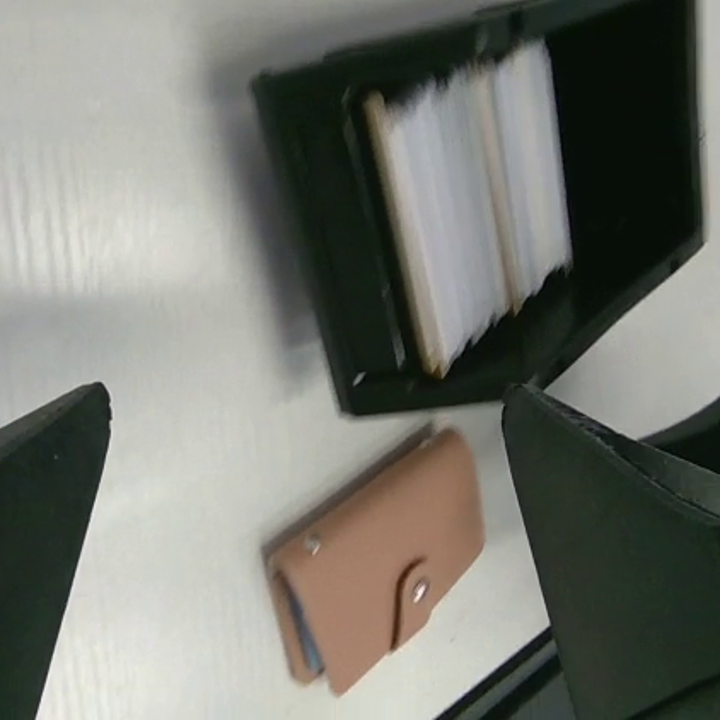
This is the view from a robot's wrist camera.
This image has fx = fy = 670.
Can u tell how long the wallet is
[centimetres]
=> About 10.9 cm.
